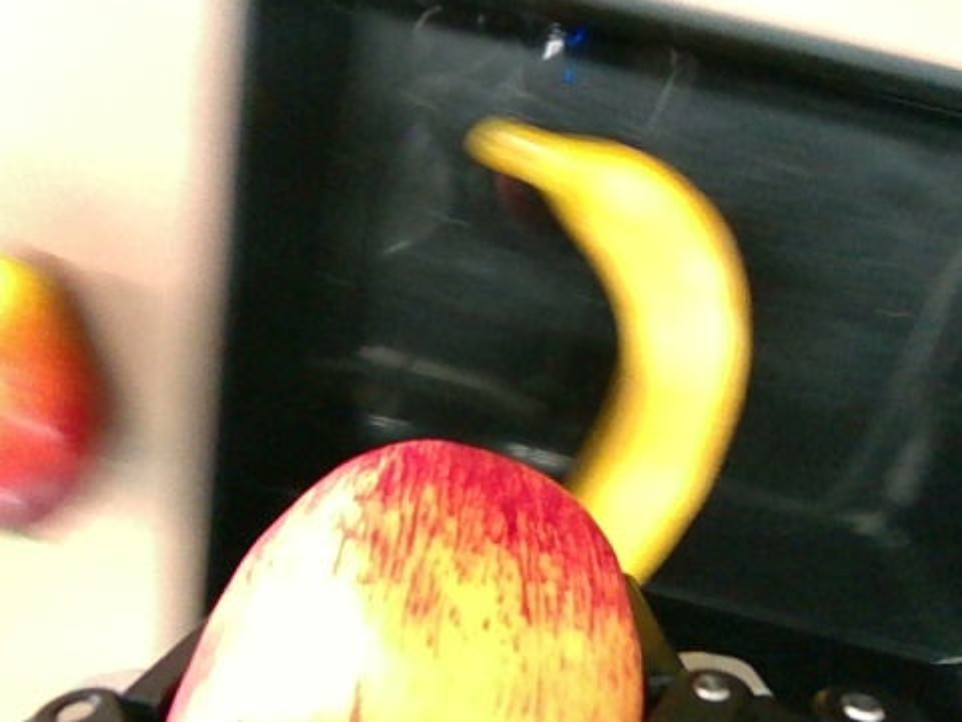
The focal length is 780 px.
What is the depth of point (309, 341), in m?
0.31
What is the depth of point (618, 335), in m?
0.30
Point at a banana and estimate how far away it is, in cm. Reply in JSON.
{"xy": [670, 333], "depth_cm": 25.9}
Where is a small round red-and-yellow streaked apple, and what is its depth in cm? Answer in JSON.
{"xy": [411, 636], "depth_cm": 9.1}
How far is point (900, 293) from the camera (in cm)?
28.0
